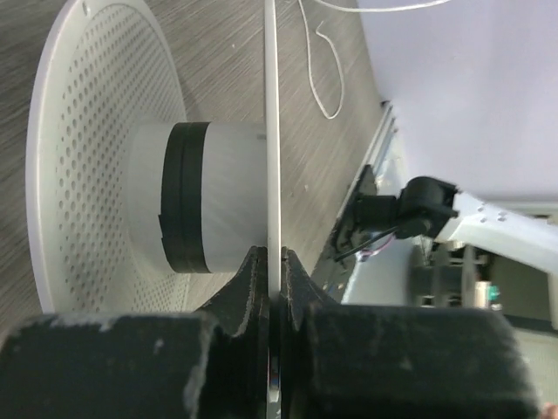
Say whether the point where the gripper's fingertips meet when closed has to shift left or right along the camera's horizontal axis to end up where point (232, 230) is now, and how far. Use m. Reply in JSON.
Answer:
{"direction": "left", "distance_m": 0.018}

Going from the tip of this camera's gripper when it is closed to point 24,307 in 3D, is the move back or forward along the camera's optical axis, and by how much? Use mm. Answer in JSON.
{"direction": "forward", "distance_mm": 38}

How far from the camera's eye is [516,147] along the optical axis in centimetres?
69.9

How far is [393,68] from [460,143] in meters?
0.22

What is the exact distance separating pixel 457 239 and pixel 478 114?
33.2 cm

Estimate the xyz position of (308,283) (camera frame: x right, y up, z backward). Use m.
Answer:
(0.008, -0.021, -0.099)

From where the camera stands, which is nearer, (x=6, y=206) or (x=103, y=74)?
(x=103, y=74)

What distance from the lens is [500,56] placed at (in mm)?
599

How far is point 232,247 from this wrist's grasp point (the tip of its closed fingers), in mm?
21

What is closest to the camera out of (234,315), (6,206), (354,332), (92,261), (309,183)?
(354,332)

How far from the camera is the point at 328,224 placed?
0.50m

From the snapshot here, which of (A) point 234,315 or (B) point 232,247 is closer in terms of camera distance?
(A) point 234,315

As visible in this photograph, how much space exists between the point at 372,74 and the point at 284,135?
1.173ft

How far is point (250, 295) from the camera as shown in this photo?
0.293 ft

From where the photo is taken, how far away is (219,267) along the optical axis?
0.17m

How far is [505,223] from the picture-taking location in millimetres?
471

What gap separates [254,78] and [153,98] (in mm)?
195

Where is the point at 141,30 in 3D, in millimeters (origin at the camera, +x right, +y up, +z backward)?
(-65, 85, -160)

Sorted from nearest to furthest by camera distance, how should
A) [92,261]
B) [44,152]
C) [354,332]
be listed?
[354,332] → [44,152] → [92,261]

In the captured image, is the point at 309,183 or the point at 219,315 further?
the point at 309,183

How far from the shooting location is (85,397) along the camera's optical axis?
29mm

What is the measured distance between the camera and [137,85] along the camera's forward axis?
0.16 metres

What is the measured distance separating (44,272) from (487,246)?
53.7 cm

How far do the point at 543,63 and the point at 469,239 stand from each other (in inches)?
14.10

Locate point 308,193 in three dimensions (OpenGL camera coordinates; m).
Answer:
(0.038, 0.024, -0.454)

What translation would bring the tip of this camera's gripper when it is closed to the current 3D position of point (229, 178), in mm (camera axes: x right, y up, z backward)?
(-19, 33, -5)

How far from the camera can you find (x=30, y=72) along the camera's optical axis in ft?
0.62
